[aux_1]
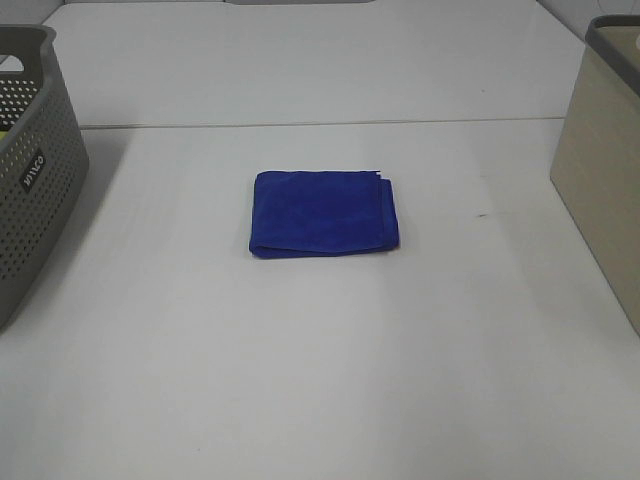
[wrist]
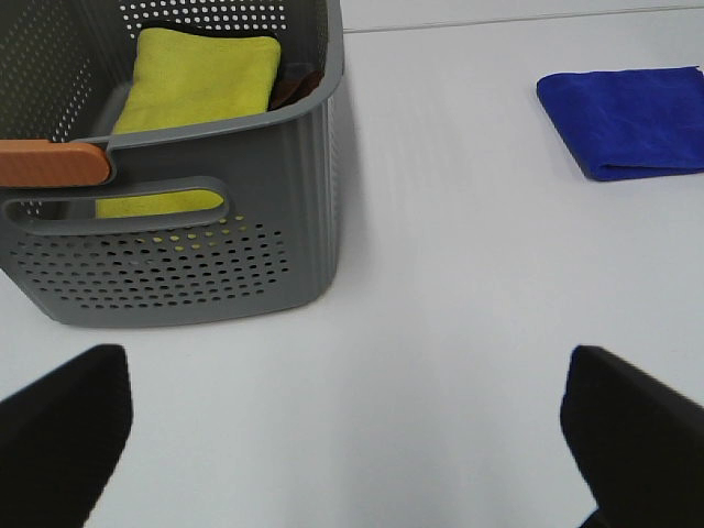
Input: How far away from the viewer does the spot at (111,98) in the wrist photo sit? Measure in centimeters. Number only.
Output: 56.0
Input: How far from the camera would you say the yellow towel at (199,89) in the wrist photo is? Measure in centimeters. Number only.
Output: 50.0
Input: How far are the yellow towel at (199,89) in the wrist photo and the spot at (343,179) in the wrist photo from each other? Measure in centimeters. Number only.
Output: 15.7
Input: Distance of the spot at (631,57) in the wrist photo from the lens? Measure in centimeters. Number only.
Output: 58.6
